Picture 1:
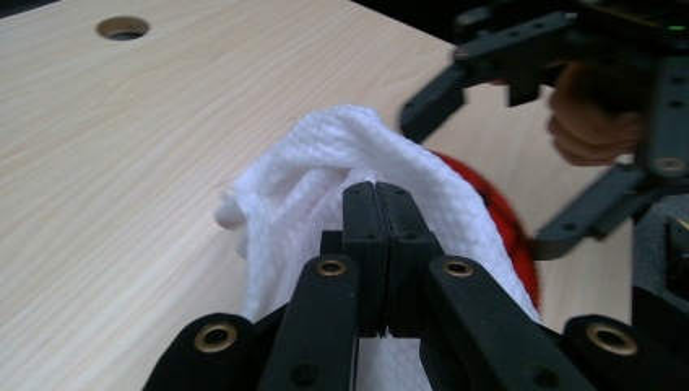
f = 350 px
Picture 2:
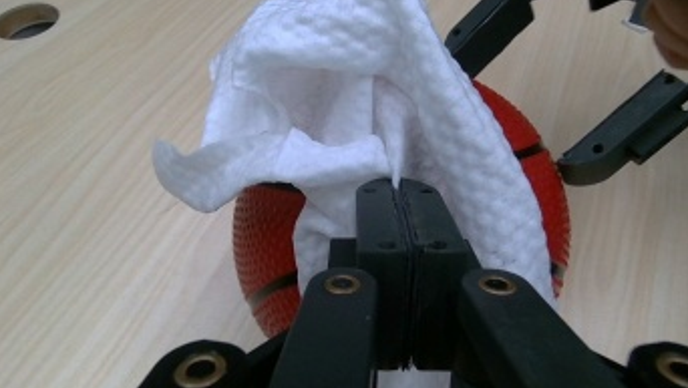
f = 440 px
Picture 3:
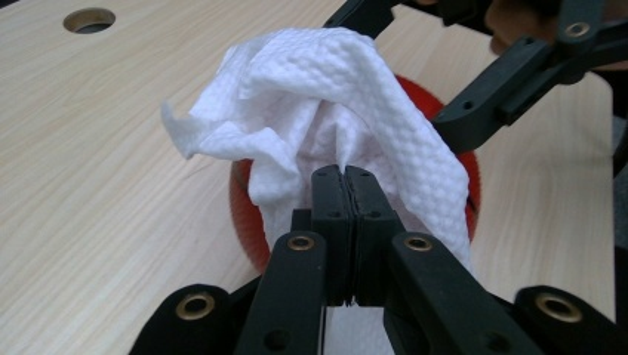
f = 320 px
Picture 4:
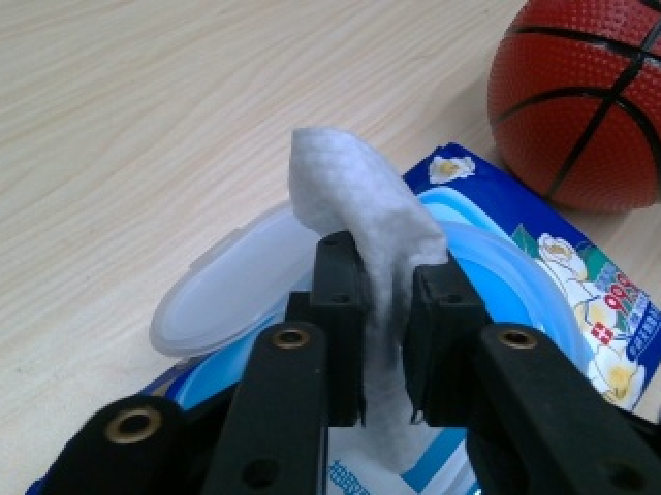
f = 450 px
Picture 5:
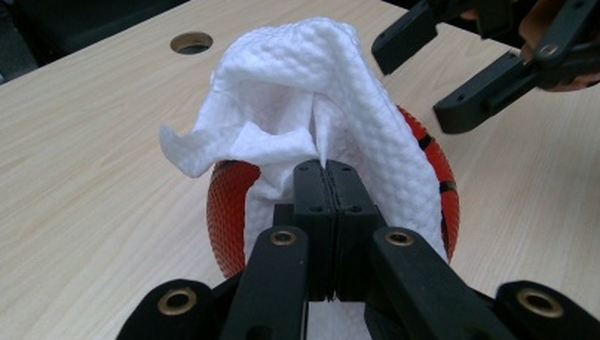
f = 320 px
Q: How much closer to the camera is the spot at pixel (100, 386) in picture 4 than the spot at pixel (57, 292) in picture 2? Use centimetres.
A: 3.6 centimetres
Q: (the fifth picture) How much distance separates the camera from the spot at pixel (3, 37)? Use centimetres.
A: 150.6 centimetres
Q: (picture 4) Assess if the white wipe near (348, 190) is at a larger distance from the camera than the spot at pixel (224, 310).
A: no
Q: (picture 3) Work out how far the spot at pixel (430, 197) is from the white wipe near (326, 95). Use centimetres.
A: 4.3 centimetres
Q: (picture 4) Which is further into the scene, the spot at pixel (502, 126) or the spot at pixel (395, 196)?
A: the spot at pixel (502, 126)
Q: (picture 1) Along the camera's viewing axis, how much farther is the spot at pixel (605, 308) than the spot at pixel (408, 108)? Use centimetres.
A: 8.3 centimetres
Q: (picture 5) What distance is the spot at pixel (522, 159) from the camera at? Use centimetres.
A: 28.5 centimetres
